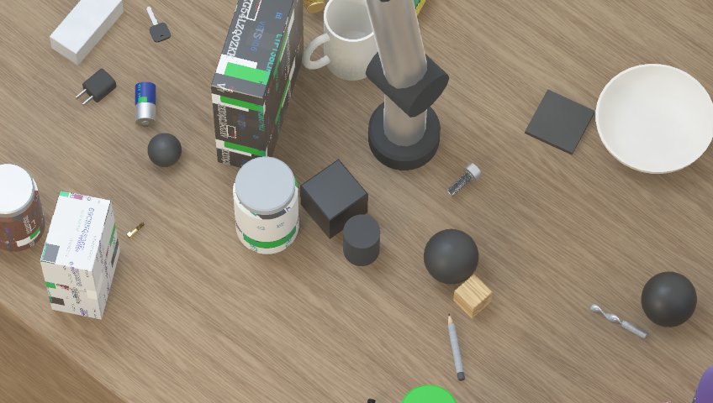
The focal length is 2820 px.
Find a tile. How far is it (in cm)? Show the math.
Location: (559, 122)
Opposite edges: (536, 111), (582, 132)
Apparent span = sqrt((582 - 536)**2 + (132 - 111)**2) = 51 px
Real span ~ 6.4 cm
Depth = focal length * real span / apparent span = 2820 * 6.4 / 51 = 353.9 cm
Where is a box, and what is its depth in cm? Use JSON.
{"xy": [256, 78], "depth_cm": 329.2}
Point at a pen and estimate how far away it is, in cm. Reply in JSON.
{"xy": [456, 349], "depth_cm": 337.8}
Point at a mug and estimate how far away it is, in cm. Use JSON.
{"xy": [344, 40], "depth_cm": 343.5}
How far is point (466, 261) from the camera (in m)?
3.372
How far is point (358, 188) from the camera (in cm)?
340.8
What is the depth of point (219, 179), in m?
3.475
